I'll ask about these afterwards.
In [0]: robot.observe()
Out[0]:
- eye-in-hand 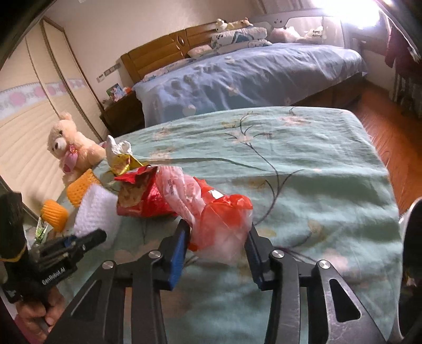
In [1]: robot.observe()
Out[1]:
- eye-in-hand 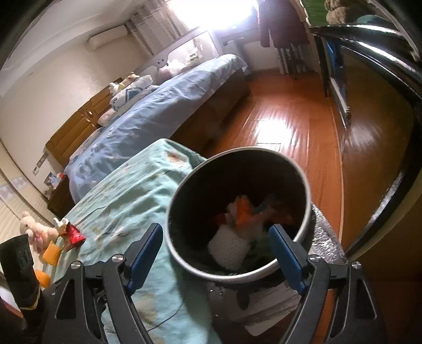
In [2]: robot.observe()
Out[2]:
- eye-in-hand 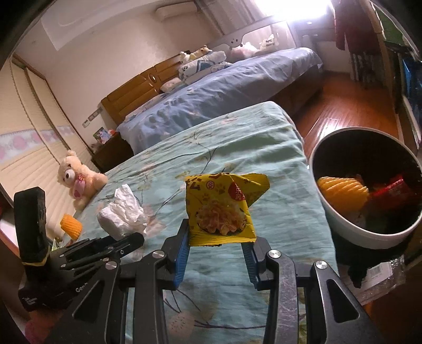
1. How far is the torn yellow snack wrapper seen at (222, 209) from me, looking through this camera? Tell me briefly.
Its depth is about 104 millimeters.
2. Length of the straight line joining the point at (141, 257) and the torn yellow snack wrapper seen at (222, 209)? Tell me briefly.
158 millimeters
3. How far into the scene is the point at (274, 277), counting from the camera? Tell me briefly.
It's 65 millimeters away.
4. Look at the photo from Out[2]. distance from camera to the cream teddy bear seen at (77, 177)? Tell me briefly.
Around 436 millimeters.
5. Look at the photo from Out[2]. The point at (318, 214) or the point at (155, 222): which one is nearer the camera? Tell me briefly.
Going with the point at (318, 214).
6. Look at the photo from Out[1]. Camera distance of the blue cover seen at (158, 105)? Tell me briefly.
About 752 millimeters from the camera.
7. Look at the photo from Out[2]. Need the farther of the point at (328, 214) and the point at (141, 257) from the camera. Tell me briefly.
The point at (141, 257), by depth.
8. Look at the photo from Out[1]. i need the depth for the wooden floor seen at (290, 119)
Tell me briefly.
The camera is 1021 millimeters from the wooden floor seen at (290, 119).
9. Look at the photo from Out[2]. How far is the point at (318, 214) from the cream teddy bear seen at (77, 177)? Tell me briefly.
I get 673 millimeters.
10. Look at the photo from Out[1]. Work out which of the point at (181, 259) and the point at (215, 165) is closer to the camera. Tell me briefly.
The point at (181, 259) is the nearer one.
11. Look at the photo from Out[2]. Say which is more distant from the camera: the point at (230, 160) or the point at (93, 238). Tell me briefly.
I'd go with the point at (93, 238).
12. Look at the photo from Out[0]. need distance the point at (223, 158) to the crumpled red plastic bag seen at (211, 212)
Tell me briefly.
They're about 121 millimeters apart.
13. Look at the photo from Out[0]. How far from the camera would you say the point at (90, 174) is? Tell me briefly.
About 259 millimeters from the camera.
